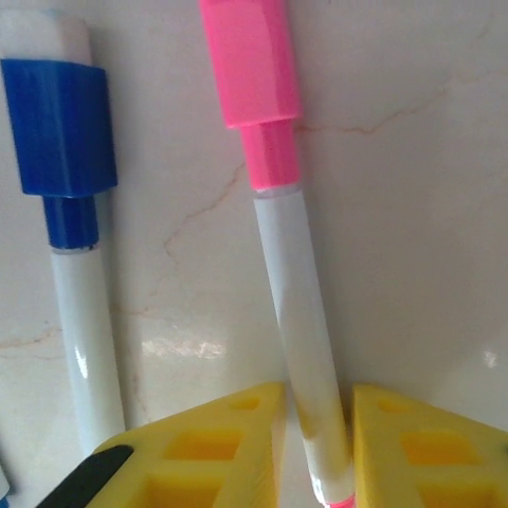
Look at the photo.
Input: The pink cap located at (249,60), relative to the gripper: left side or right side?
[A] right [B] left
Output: B
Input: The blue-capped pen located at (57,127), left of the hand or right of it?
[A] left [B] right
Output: A
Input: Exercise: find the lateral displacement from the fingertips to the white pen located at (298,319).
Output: 0.004m left.
